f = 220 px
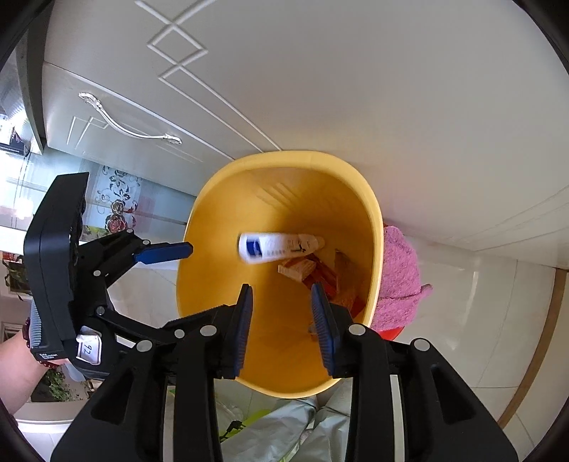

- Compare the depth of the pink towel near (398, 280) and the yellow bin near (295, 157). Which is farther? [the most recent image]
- the pink towel
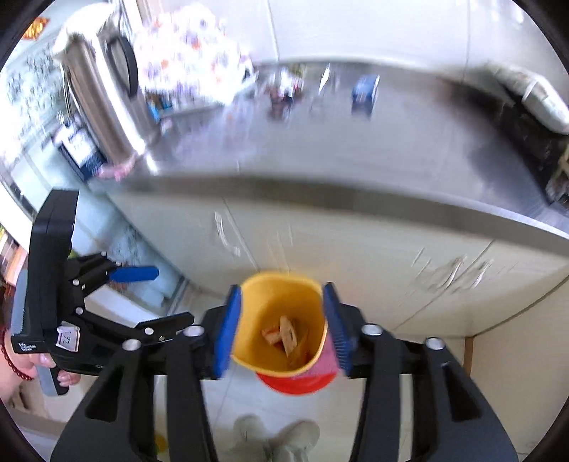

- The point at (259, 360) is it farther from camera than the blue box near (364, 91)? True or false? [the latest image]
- true
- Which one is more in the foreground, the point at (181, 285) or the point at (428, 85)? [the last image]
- the point at (428, 85)
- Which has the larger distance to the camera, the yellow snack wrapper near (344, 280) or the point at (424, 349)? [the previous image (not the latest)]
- the yellow snack wrapper near (344, 280)
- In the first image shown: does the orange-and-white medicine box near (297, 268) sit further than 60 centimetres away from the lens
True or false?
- false
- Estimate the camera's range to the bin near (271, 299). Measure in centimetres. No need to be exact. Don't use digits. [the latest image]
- fifty-four centimetres
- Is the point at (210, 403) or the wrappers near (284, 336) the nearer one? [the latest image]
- the wrappers near (284, 336)
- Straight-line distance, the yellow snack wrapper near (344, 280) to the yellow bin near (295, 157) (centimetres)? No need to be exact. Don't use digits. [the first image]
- twenty-three centimetres
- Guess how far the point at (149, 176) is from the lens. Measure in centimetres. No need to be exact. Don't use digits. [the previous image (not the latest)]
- forty-eight centimetres
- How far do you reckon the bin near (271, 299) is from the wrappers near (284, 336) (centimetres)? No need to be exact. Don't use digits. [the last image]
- twelve centimetres
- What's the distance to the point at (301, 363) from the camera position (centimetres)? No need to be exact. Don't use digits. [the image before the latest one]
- twenty centimetres
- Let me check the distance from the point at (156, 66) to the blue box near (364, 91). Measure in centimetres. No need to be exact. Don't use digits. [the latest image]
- fifty-three centimetres
